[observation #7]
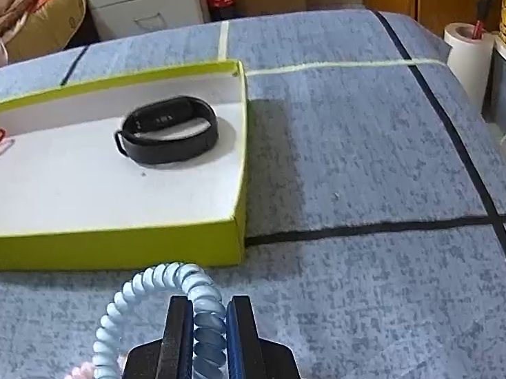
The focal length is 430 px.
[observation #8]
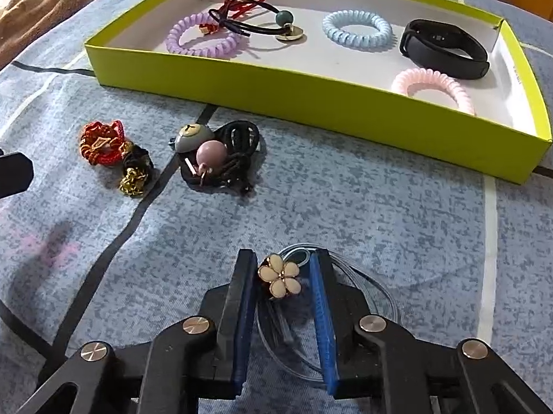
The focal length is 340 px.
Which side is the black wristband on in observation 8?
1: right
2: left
1

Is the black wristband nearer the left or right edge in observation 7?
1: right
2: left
2

